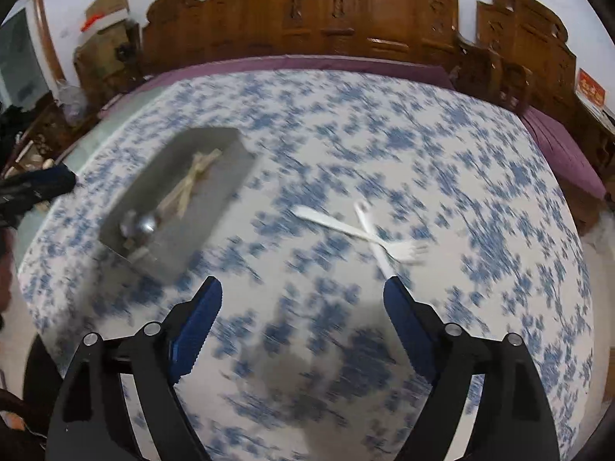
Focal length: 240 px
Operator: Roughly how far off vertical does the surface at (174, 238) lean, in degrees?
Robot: 0
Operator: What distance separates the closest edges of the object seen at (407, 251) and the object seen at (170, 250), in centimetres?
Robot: 8
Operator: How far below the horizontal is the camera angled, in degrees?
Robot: 56
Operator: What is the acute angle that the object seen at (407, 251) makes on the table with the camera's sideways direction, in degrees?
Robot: 24
